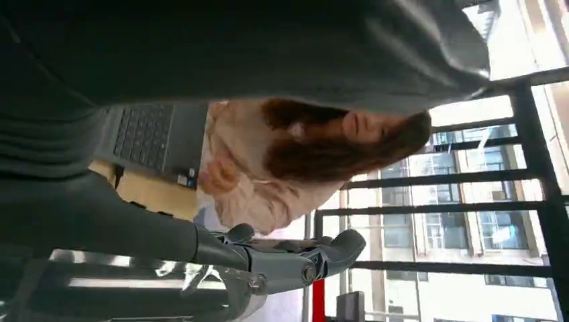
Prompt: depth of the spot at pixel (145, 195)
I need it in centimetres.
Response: 54 centimetres.

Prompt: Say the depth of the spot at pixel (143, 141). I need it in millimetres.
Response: 526 millimetres.

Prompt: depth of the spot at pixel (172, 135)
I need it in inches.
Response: 23 inches.

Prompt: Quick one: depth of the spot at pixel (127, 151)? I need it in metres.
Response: 0.49 metres.

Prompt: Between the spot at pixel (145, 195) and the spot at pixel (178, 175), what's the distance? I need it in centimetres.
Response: 8 centimetres.

